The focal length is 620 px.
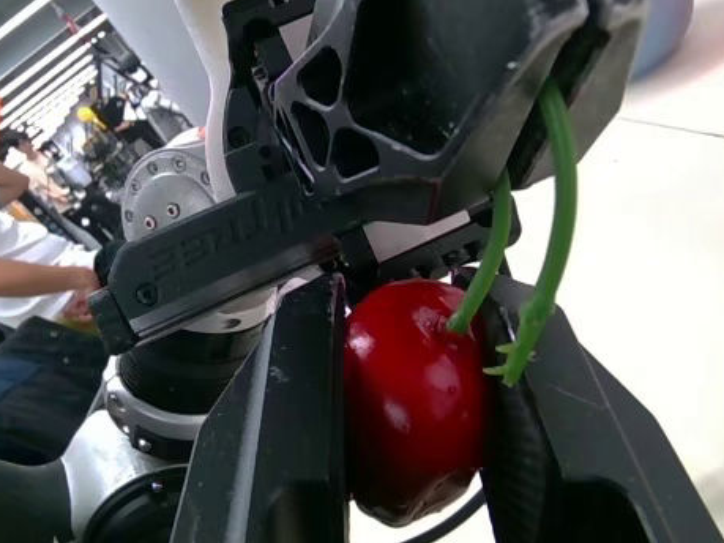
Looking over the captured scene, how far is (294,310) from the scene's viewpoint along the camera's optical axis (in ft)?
0.249

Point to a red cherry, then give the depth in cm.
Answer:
[410, 398], 7.0 cm

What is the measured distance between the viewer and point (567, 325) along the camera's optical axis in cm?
7.3

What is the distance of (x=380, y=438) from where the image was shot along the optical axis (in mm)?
71

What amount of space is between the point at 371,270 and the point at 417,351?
3.7 cm

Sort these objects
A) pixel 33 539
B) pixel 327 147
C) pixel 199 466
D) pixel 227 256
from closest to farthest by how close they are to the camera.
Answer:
pixel 199 466, pixel 327 147, pixel 227 256, pixel 33 539

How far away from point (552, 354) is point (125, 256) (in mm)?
75

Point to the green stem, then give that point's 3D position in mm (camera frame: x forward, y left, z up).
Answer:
[559, 232], at (66, -21, 4)

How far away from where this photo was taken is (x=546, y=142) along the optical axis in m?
0.063

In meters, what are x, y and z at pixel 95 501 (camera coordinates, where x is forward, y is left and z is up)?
(0.244, 0.106, -0.091)

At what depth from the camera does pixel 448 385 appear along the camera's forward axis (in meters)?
0.071

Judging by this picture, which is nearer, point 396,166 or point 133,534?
point 396,166

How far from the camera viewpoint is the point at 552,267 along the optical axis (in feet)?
0.218

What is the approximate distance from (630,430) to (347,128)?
44 millimetres

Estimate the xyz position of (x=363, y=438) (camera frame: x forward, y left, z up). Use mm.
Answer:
(72, 0, -19)

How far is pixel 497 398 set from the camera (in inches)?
2.81

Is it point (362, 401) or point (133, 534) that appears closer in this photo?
point (362, 401)

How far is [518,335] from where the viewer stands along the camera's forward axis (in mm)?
69

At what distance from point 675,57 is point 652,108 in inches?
3.14
